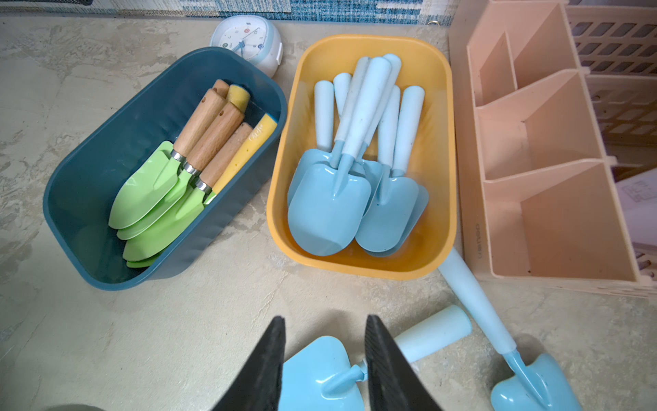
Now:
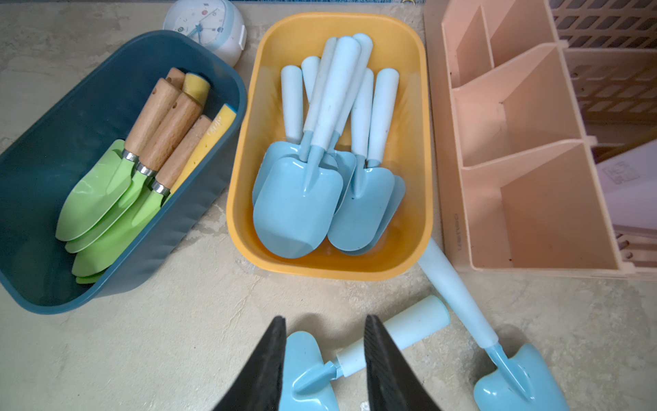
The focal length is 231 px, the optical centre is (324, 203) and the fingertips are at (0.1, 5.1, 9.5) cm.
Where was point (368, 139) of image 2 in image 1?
[394, 150]
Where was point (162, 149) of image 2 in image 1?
[207, 151]
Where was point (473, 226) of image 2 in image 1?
[493, 236]
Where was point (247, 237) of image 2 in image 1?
[283, 234]
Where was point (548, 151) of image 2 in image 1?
[568, 168]
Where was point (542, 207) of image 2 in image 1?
[562, 221]
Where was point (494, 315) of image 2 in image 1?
[513, 324]
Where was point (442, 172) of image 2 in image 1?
[463, 184]
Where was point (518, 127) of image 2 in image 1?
[539, 145]
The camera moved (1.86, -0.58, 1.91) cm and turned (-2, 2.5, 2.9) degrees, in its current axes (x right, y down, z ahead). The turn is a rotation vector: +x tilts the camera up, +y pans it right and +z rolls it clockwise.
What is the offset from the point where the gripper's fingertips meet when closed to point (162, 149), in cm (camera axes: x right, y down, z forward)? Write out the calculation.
Match in image 1: (207, 151)
Lens distortion: small
With the camera's turn undone = (207, 151) rotated by (2, -2.5, -2.9) degrees = (190, 148)
Parallax in x = 190 - 162 = 28 px
Pixels from centre = 190 - 324 = -134 px
Depth = (focal length · move right - pixels from centre · move ahead) / parallax = (231 · 1.86 - (-134) · 1.91) / 28 = (429.66 - (-255.94)) / 28 = 685.6 / 28 = 24.5 cm
Right of the camera ≈ -17.3 cm
Down from the camera ≈ -5.4 cm
Offset = (right, down, depth) - fingertips = (-17.3, -5.4, 24.5) - (0.1, 5.1, 9.5) = (-17.4, -10.5, 15.0) cm
Between the fingers? no
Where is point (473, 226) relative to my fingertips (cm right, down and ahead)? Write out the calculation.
Match in image 1: (493, 236)
Lens distortion: small
With the camera's turn undone = (493, 236) rotated by (2, -2.5, -2.9) degrees = (479, 219)
Parallax in y = 219 - 226 = -7 px, too small to triangulate
Depth ≈ 23.8 cm
Right of the camera ≈ 15.3 cm
Down from the camera ≈ 2.2 cm
Offset = (right, down, depth) - fingertips = (15.3, 2.2, 23.8) - (0.1, 5.1, 9.5) = (15.2, -2.9, 14.3) cm
Between the fingers? no
